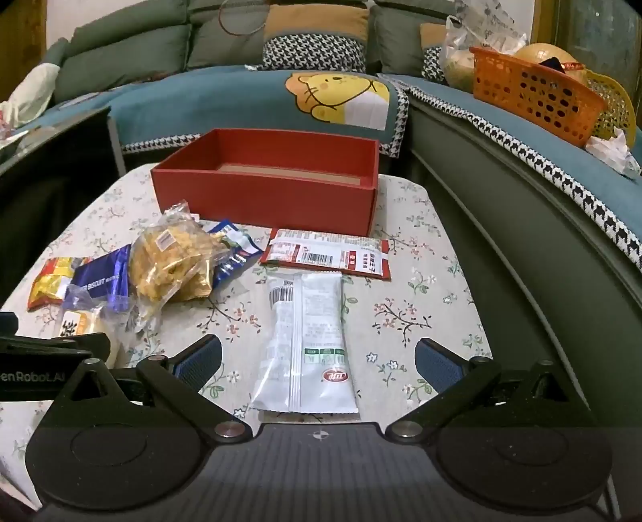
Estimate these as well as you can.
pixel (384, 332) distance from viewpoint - 0.253 meters
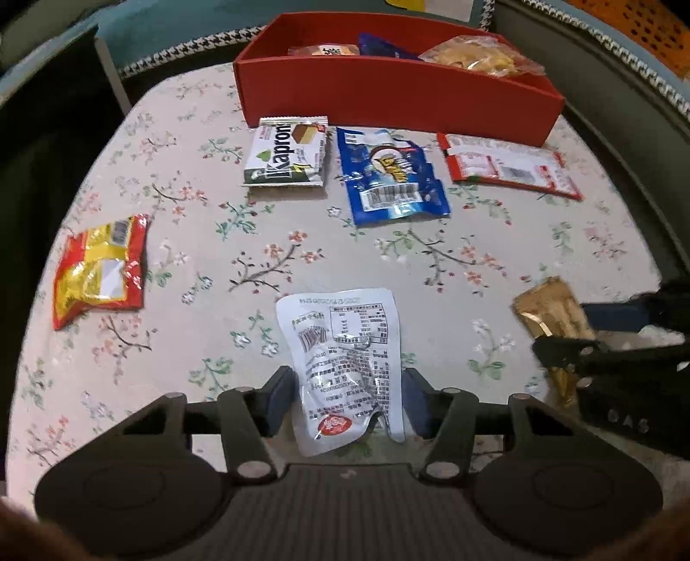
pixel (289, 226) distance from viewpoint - 0.204 meters
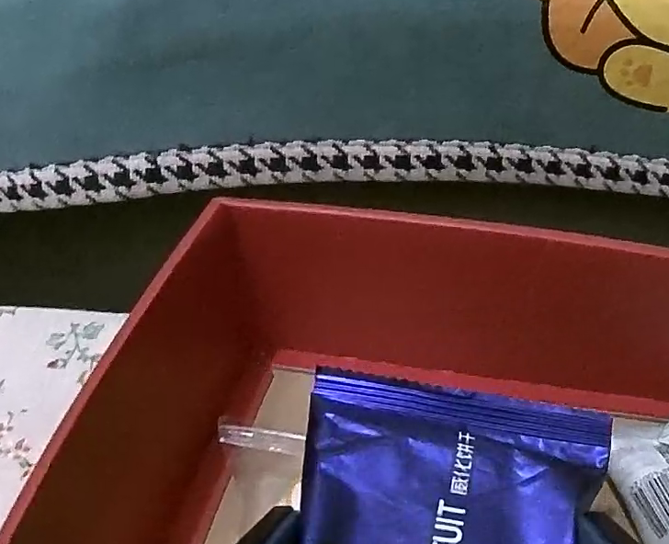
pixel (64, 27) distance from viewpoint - 0.347 meters
